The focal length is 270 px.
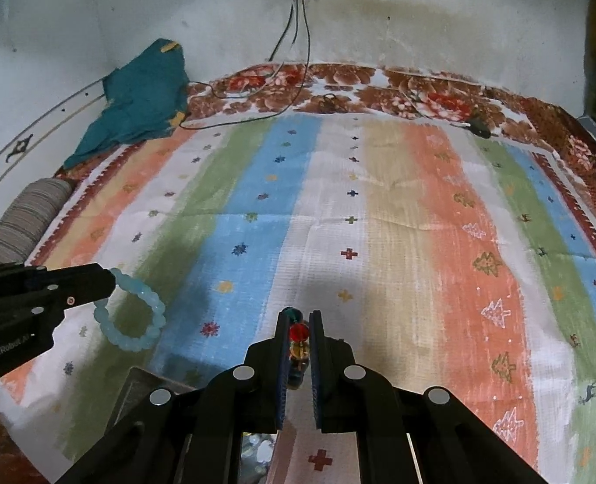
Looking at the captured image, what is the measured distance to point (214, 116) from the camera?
2.379ft

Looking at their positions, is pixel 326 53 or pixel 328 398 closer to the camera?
pixel 328 398

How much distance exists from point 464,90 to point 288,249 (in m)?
0.848

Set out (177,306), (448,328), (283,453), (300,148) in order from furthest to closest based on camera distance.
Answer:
(300,148), (177,306), (448,328), (283,453)

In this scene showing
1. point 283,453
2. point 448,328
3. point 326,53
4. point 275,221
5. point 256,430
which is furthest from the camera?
point 326,53

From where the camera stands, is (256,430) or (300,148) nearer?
(256,430)

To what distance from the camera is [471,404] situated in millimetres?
183

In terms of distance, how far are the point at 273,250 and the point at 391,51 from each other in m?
0.851

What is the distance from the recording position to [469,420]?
0.049 metres

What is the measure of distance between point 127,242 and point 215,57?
34.17 inches

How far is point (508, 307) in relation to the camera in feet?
0.810

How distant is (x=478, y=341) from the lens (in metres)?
0.228

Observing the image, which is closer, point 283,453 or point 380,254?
point 283,453

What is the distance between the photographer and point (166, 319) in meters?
0.281

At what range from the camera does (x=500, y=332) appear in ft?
0.752

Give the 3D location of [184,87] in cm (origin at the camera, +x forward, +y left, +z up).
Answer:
(85.1, 43.9, 60.4)

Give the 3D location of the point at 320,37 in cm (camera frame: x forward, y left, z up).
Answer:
(74.2, -7.5, 72.1)

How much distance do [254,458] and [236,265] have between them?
0.225 meters

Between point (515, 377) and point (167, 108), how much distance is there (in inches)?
41.03

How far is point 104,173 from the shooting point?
23.31 inches

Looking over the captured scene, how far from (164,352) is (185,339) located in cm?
2.9

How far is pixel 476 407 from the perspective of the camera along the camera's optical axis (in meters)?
0.179

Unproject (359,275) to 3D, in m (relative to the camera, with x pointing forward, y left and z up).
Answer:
(0.301, -0.071, -0.037)
